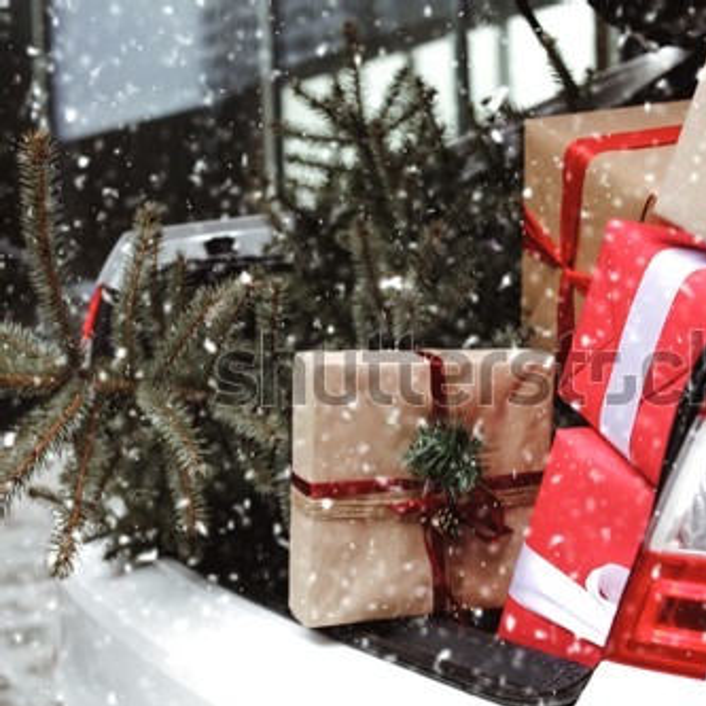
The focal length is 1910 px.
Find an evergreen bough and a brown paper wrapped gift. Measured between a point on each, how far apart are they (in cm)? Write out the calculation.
Evergreen bough: pixel (399, 221), depth ≈ 201.2 cm
Brown paper wrapped gift: pixel (380, 490), depth ≈ 165.0 cm
Gap in the image plane ≈ 26.4 cm
Depth gap = 201.2 - 165.0 = 36.2 cm
Total distance = sqrt(gap in the image plane^2 + depth gap^2) = sqrt(26.4^2 + 36.2^2) = 44.8 cm
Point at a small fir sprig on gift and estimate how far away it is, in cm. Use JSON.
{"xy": [446, 467], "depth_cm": 162.4}
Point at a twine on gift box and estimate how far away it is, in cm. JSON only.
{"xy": [425, 501], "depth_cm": 166.6}
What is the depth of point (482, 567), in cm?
173.4
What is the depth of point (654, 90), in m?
2.59
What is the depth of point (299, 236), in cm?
214.0
